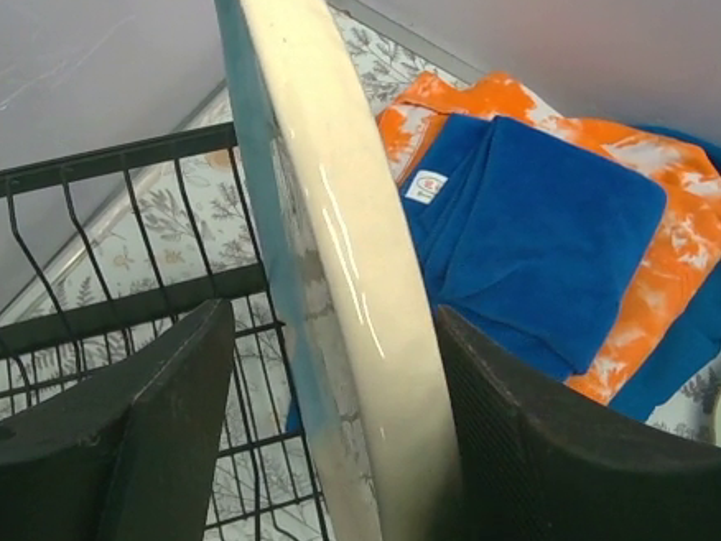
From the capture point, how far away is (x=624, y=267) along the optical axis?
1.425 ft

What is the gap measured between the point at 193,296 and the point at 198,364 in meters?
0.338

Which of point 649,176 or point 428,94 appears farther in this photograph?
point 428,94

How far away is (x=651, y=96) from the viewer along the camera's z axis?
20.42 inches

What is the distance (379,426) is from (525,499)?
23mm

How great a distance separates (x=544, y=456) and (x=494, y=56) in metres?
0.570

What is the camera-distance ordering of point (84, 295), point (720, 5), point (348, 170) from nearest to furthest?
1. point (348, 170)
2. point (720, 5)
3. point (84, 295)

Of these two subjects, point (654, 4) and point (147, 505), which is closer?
point (147, 505)

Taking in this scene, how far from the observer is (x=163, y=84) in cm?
53.8

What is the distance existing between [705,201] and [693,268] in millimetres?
53

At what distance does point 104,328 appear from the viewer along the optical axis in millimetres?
449

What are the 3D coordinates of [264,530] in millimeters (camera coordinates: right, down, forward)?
(-66, 177, 445)

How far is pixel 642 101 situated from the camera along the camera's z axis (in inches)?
20.71

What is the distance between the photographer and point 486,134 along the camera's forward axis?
1.539 ft

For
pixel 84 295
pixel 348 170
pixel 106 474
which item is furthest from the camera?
pixel 84 295

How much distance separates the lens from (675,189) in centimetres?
47.6

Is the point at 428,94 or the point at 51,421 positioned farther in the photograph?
the point at 428,94

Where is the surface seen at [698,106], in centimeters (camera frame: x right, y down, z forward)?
(26.0, -12.7, 49.9)

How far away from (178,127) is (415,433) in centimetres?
55.1

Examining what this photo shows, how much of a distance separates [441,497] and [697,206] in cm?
44.7

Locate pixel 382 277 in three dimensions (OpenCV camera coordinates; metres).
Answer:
(0.003, 0.001, 0.092)

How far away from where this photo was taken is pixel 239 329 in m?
0.492

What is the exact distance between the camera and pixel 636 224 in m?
0.440
